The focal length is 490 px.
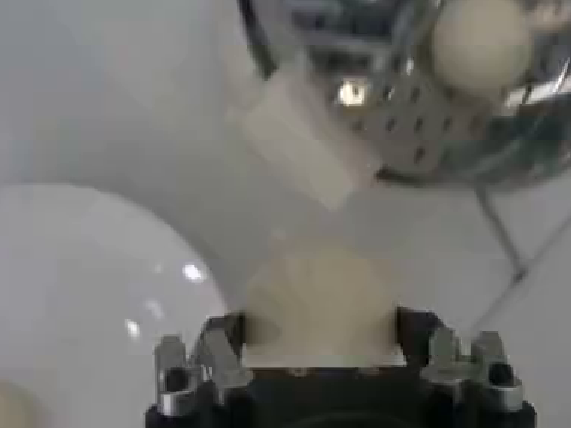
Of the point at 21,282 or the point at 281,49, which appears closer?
the point at 281,49

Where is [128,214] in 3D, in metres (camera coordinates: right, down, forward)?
(-0.135, 0.000, 0.423)

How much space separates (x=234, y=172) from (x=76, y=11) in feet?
0.64

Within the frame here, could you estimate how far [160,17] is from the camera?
43.9 cm

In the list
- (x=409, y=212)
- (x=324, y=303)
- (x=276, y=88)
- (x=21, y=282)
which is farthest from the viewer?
(x=409, y=212)

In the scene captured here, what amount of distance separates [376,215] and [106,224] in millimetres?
265

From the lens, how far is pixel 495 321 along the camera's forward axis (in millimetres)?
561

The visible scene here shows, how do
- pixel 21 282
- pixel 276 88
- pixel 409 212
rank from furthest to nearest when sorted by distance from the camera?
pixel 409 212
pixel 21 282
pixel 276 88

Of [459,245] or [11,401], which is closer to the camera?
[11,401]

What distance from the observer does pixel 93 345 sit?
439mm

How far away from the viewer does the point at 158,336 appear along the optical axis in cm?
45.3

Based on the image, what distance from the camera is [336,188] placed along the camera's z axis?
0.29 m

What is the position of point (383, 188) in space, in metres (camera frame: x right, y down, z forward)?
(0.104, -0.027, 0.511)

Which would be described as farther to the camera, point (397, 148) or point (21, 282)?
point (21, 282)

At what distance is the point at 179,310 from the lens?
0.45 meters

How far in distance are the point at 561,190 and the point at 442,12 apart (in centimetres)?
34.0

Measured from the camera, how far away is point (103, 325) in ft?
1.44

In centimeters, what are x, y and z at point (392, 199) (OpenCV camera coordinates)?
(11.4, -1.6, 51.5)

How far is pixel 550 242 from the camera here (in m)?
0.58

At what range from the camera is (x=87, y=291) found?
1.422 ft

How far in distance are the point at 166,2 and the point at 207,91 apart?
0.09 metres

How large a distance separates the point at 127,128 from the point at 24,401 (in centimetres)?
25.3

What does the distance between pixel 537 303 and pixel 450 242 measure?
0.15 meters
